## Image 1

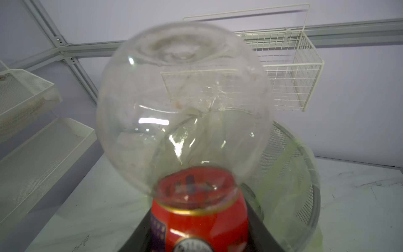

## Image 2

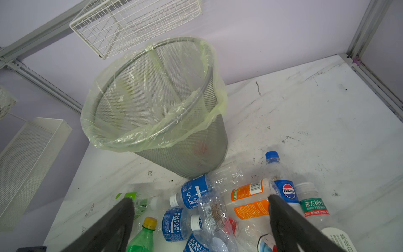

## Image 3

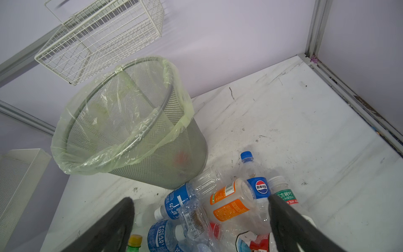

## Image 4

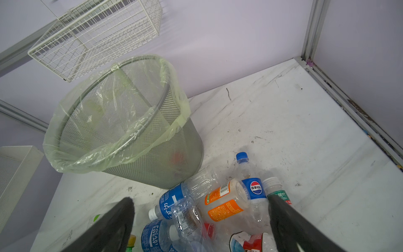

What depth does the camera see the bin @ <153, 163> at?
Roughly 11 in
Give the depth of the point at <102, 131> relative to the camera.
Roughly 15 in
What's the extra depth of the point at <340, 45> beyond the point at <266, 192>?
Roughly 4 in
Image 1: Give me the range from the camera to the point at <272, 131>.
Roughly 11 in
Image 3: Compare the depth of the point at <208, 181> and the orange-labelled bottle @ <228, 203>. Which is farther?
The point at <208, 181>
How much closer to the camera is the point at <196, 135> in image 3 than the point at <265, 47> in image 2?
4 in
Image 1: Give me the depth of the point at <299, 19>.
Roughly 12 in
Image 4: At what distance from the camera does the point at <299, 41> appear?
Roughly 21 in
